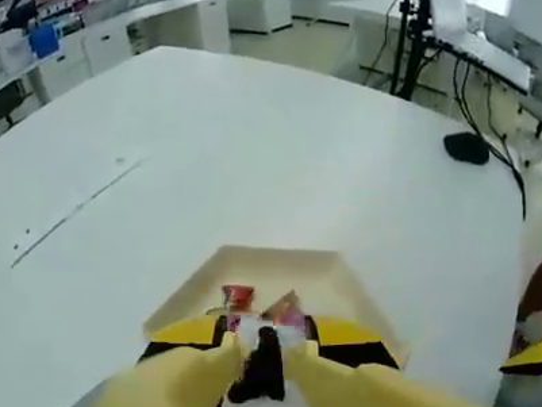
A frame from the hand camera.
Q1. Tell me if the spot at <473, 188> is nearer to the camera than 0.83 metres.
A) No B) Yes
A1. B

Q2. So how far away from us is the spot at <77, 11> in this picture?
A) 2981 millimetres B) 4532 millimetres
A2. A

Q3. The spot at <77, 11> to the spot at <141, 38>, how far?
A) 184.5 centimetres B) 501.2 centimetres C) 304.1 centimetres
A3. A

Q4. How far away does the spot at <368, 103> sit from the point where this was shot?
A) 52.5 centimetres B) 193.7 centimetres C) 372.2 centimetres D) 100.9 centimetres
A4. A

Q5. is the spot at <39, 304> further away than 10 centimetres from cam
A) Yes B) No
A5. A

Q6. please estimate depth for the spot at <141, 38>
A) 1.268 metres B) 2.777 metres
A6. B

